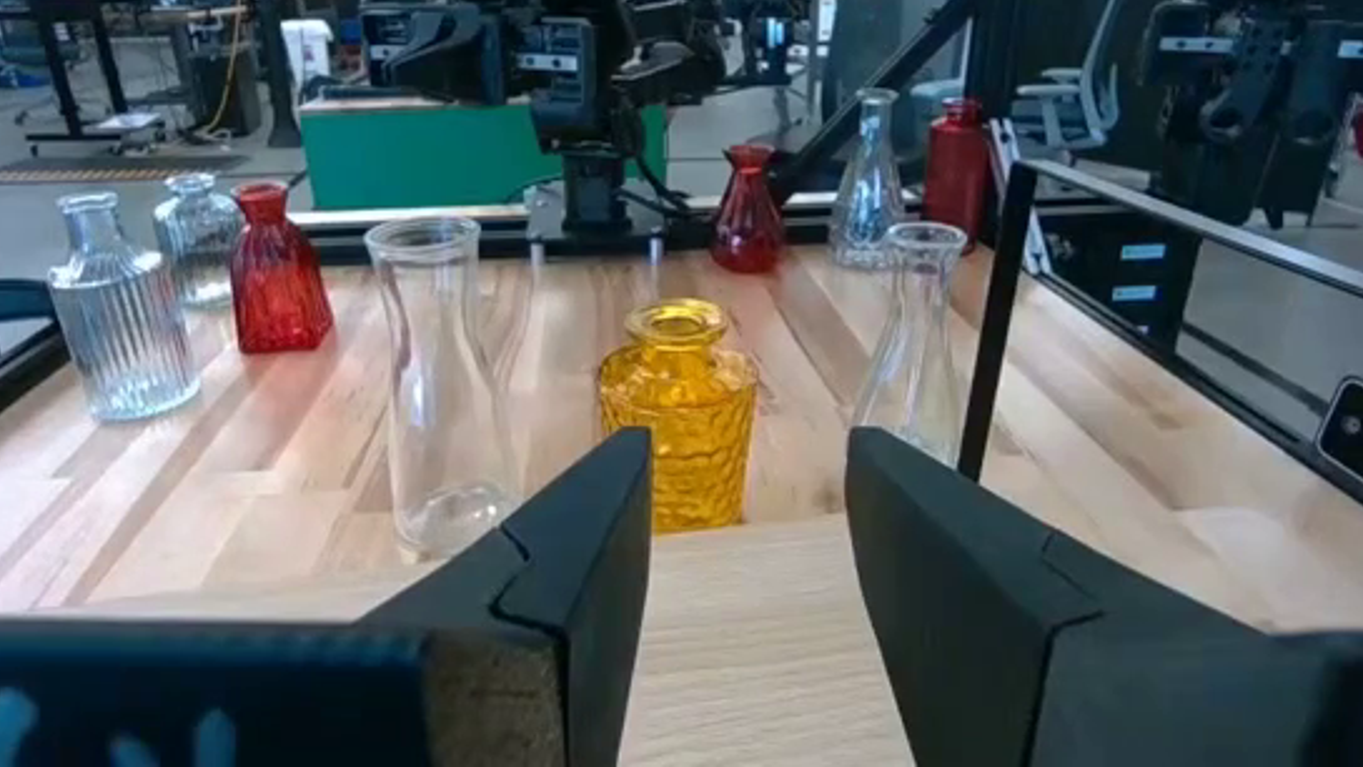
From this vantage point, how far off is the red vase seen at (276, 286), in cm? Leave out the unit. 55.6
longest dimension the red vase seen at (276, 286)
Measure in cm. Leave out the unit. 11.3
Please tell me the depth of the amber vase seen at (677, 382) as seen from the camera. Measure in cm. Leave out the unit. 34.7
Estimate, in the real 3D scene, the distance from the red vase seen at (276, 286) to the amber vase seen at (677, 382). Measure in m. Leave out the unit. 0.352
